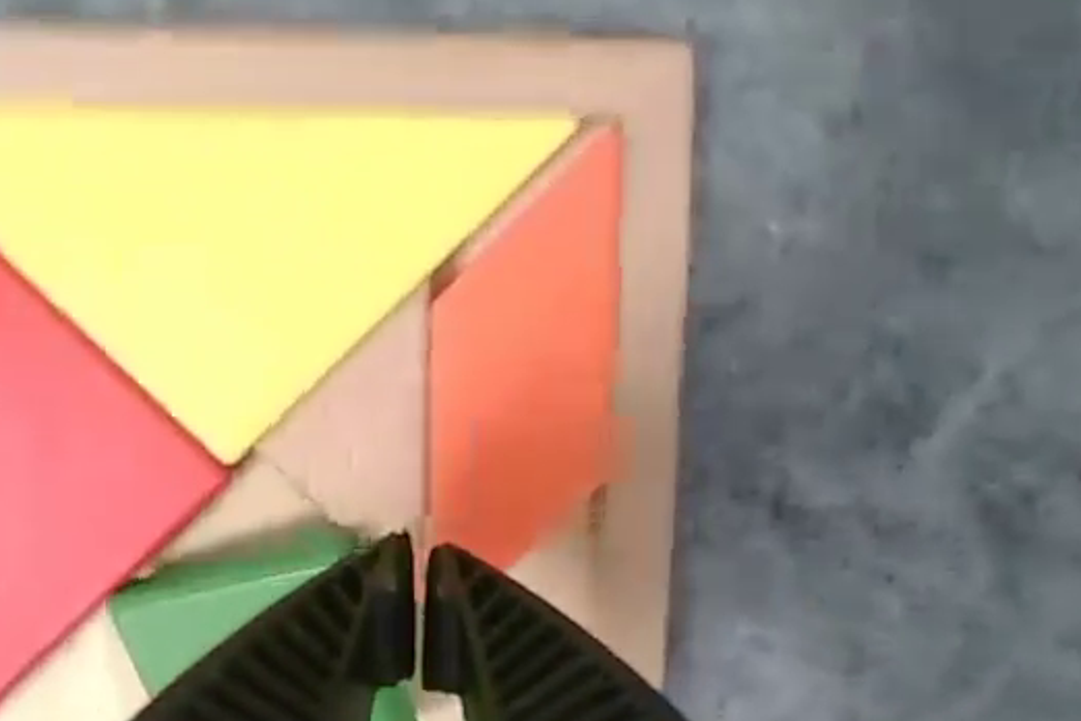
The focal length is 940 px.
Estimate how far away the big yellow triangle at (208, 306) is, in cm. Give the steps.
Real size ~ 4.7 cm
Opposite edges: (205, 443), (213, 108)
Size in the image = sqrt((213 - 205)**2 + (443 - 108)**2) = 335 px
Depth = focal length * real size / size in the image = 940 * 4.7 / 335 = 13.2 cm
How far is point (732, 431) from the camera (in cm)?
14.3
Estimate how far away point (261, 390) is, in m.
0.133
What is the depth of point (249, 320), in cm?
13.2
